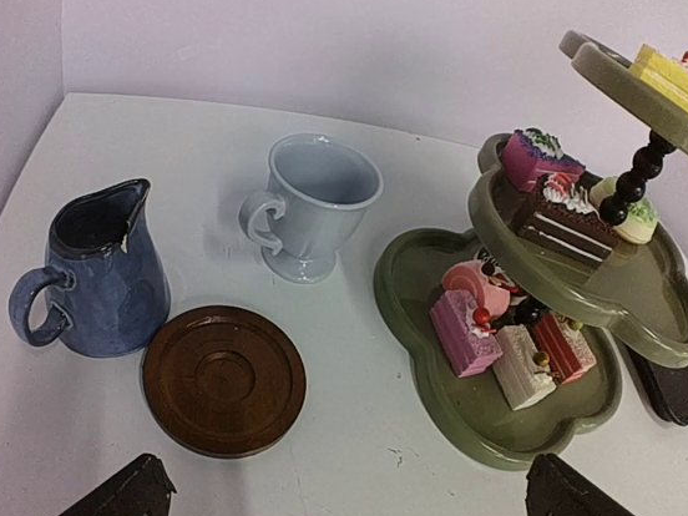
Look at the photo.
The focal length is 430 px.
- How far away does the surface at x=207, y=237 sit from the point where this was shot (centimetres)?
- Around 35.2 centimetres.
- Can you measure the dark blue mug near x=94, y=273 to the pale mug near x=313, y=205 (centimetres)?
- Around 14.5 centimetres.
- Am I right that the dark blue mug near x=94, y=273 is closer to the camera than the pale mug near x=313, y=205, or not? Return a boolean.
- True
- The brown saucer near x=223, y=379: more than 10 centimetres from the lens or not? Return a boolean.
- True
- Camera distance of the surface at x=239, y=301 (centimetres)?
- Around 32.1 centimetres.
